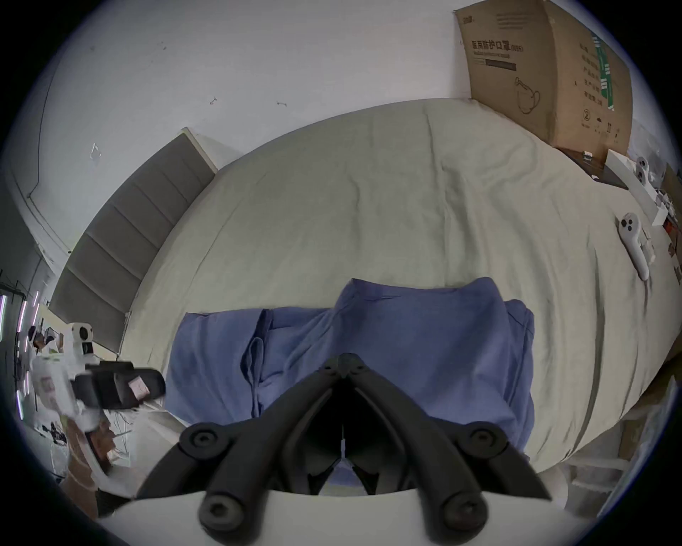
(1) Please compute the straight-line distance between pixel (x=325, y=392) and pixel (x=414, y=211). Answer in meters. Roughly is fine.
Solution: Best guess: 0.26 m.
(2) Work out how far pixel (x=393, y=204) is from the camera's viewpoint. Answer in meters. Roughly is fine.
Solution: 0.29 m or so.
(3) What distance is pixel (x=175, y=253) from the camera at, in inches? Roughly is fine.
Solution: It's roughly 20 in from the lens.
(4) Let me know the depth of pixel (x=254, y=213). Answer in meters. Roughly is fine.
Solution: Its depth is about 0.42 m.
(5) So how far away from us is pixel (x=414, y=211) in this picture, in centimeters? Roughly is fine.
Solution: Estimated at 27 cm.
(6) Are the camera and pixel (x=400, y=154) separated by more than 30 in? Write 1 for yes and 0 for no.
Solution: 0
